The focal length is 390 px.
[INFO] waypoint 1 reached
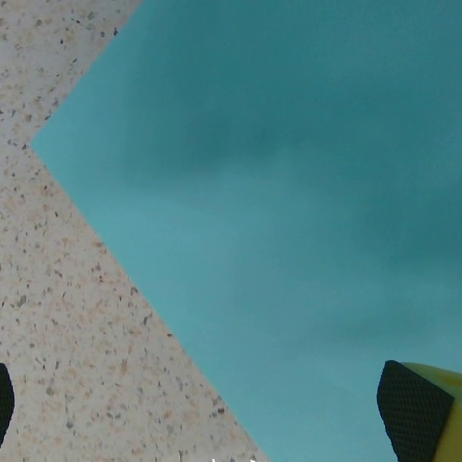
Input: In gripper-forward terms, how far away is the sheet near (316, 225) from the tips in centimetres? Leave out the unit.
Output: 5.3
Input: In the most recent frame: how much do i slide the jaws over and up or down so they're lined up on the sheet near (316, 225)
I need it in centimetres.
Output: right 4.2, up 1.8
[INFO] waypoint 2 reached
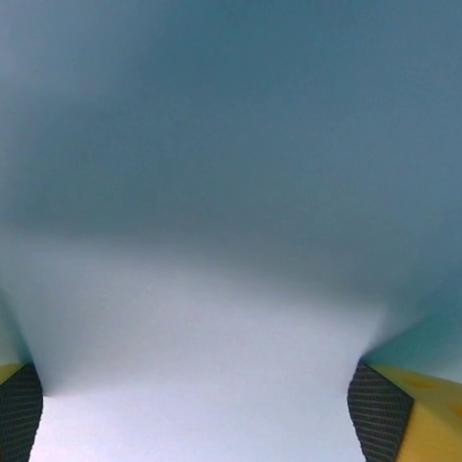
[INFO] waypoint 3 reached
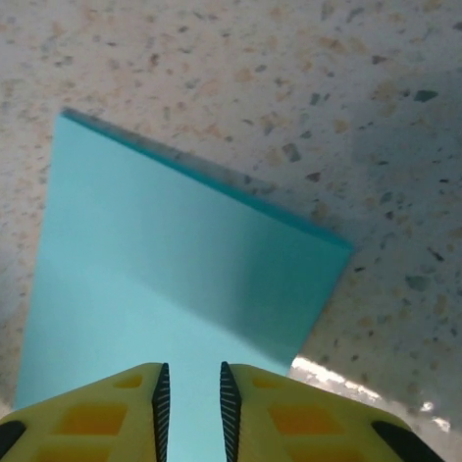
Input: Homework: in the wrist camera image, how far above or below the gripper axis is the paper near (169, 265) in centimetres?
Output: up 1.5
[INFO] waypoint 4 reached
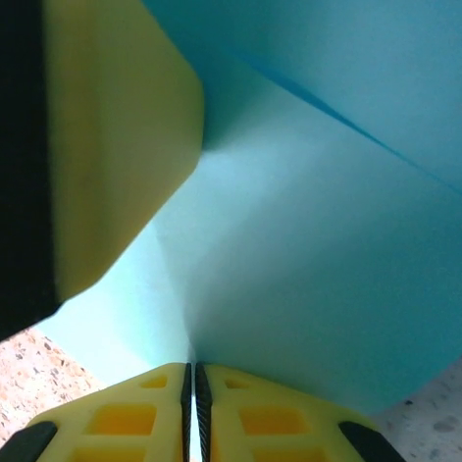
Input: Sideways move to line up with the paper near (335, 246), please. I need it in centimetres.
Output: right 2.4
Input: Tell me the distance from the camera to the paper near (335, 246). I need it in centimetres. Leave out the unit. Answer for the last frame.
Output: 6.7
